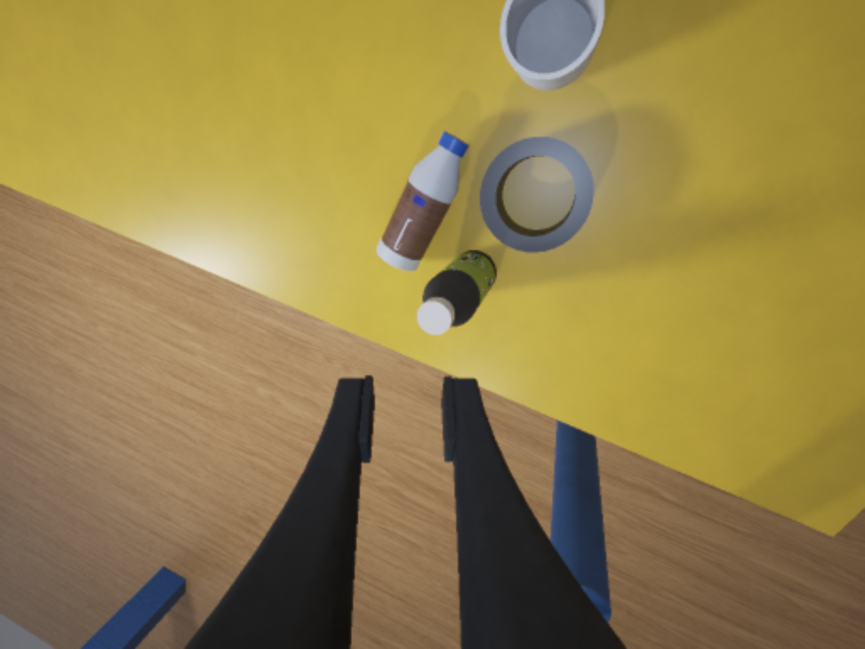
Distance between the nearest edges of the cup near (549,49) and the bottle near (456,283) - 171 millimetres
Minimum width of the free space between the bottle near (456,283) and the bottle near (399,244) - 32 millimetres
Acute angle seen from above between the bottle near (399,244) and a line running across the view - 62 degrees
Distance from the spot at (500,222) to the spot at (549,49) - 165 millimetres
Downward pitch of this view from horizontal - 63 degrees
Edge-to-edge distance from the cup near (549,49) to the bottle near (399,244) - 76 millimetres
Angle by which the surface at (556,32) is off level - 0 degrees
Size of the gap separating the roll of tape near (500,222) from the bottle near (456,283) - 32 millimetres
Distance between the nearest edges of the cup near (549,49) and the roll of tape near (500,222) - 43 millimetres
